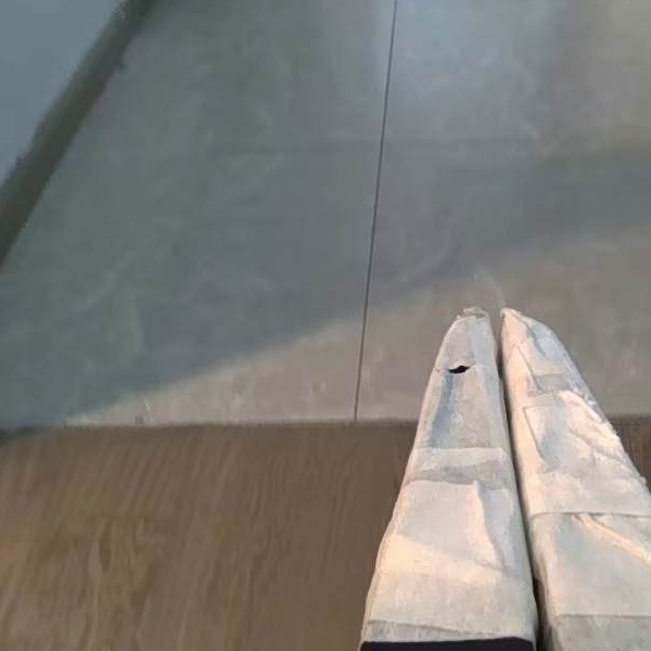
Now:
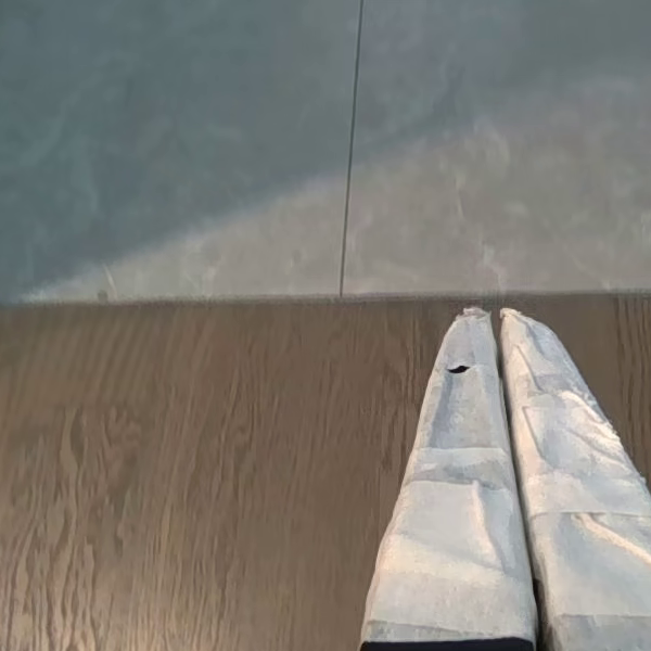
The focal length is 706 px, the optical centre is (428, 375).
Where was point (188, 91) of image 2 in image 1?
[226, 250]
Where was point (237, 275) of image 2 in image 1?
[261, 402]
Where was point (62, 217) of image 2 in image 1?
[109, 353]
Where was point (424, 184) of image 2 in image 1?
[431, 326]
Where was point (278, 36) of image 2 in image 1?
[306, 207]
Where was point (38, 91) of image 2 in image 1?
[97, 250]
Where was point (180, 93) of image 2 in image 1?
[220, 252]
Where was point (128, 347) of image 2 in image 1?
[159, 465]
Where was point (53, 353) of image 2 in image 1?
[90, 470]
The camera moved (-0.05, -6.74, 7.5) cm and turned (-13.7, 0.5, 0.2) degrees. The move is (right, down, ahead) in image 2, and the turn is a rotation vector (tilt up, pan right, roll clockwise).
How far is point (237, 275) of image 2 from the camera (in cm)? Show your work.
Same point in image 1: (261, 402)
Lens distortion: small
Corrected for the turn = (261, 402) rotated by (13.7, -0.5, -0.2) degrees = (251, 232)
Parallax in y = 232 - 275 = -43 px
Pixels from centre = 232 - 375 = -143 px
Depth = (focal length * move down - pixels from centre * move ahead) / parallax = (706 * (-6.74) - (-143) * 7.5) / (-43) = (-4758.44 - (-1072.5)) / (-43) = -3685.94 / (-43) = 85.7 cm
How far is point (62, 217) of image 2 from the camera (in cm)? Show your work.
Same point in image 1: (109, 353)
Lens distortion: small
Corrected for the turn = (109, 353) rotated by (13.7, -0.5, -0.2) degrees = (89, 180)
Parallax in y = 180 - 217 = -37 px
Pixels from centre = 180 - 375 = -195 px
Depth = (focal length * move down - pixels from centre * move ahead) / parallax = (706 * (-6.74) - (-195) * 7.5) / (-37) = (-4758.44 - (-1462.5)) / (-37) = -3295.94 / (-37) = 89.1 cm
